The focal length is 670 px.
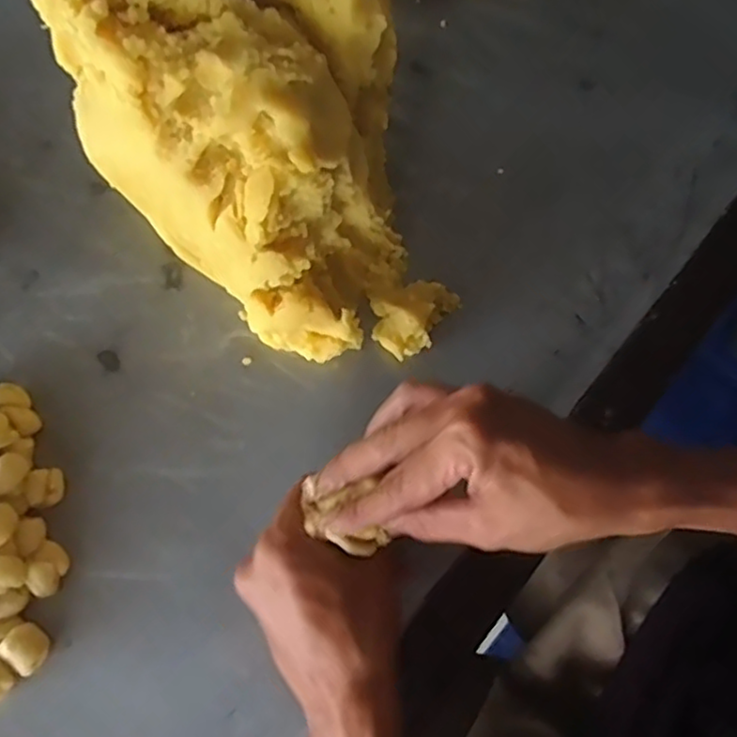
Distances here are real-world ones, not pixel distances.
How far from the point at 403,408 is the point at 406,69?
0.958 feet

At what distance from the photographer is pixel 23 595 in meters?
0.397

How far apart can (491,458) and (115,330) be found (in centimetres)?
27.5

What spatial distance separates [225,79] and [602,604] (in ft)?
1.363

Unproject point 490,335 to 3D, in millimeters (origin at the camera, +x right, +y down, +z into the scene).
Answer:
(81, -22, 436)

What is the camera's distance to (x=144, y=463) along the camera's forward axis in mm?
427

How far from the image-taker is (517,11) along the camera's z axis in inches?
19.84

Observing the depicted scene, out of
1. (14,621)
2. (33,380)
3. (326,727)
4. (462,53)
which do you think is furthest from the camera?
(462,53)

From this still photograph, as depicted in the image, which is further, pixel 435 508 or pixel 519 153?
pixel 519 153

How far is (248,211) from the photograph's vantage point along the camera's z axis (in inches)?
13.92

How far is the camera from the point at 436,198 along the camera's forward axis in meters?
0.463

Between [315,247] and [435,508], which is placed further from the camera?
[315,247]

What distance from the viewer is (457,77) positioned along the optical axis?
0.486m

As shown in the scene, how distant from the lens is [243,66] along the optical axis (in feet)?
1.069

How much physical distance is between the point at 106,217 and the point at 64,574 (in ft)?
0.756

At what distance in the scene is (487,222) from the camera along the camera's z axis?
0.458 meters

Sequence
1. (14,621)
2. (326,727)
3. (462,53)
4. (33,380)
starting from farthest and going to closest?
(462,53)
(33,380)
(14,621)
(326,727)

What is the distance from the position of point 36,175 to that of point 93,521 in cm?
24.4

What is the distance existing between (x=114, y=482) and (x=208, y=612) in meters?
0.098

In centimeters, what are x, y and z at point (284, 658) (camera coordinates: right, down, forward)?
(-3.9, 13.8, 33.6)

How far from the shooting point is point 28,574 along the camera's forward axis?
0.395 m

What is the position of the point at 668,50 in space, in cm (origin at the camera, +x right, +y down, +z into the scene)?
(23.4, -24.8, 48.8)

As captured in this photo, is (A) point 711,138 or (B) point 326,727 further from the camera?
(A) point 711,138
